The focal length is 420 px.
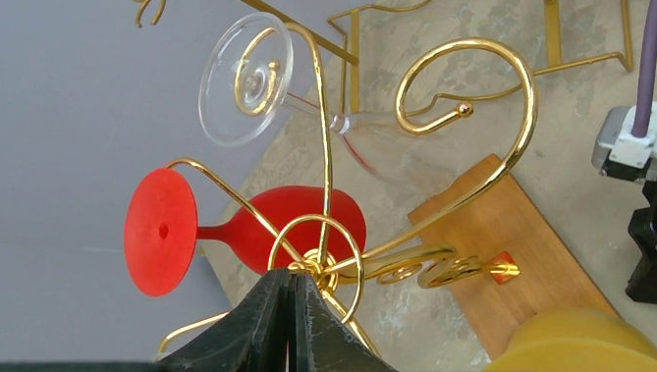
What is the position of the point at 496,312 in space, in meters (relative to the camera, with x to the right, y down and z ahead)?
(0.169, 0.128, 0.430)

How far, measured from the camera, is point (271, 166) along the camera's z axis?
0.69 meters

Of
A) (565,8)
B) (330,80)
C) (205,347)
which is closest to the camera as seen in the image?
(205,347)

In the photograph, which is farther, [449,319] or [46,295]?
[46,295]

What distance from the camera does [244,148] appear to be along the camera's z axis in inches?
26.62

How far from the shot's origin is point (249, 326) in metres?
0.08

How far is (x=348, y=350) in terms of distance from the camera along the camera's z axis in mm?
72

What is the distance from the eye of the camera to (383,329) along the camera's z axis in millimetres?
522

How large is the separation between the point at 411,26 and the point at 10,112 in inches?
19.55

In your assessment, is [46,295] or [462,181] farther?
[46,295]

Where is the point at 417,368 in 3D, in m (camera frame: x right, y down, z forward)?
(0.102, 0.211, 0.488)

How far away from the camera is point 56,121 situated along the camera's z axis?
48.2 cm

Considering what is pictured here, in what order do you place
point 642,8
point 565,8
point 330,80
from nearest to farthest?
1. point 642,8
2. point 565,8
3. point 330,80

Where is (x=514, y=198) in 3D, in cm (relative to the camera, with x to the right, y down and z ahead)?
(18.8, 1.3, 43.6)

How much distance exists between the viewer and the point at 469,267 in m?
0.43

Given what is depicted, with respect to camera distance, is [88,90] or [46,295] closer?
[88,90]

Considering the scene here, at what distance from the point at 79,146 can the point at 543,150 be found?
0.55 m

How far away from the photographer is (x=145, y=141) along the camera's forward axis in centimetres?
57.0

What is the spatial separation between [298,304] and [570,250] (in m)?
0.39

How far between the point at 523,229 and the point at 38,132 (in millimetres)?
549

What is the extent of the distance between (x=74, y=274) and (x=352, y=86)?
1.557 ft

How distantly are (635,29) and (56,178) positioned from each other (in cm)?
67.2

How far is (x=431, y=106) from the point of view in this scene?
1.675 feet
